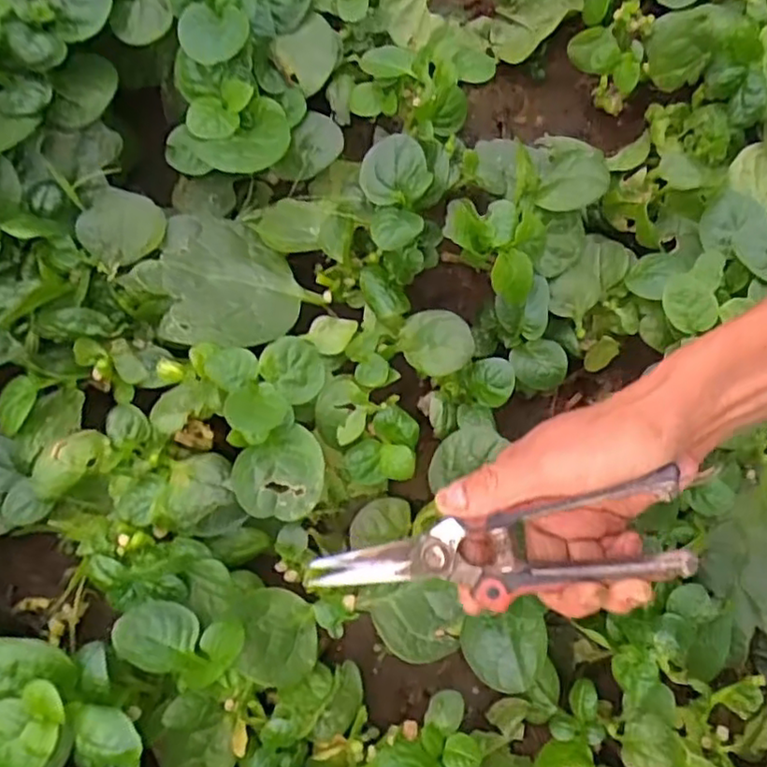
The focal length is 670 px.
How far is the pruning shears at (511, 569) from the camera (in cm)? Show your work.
Edges: (309, 565), (675, 494)
Physical size across the line of sight ≈ 18.1 cm
Apparent size = √((675 − 309)² + (565 − 494)²) = 373 px
Depth = focal length × physical size ÷ apparent size = 670 × 18.1 ÷ 373 = 32.5 cm
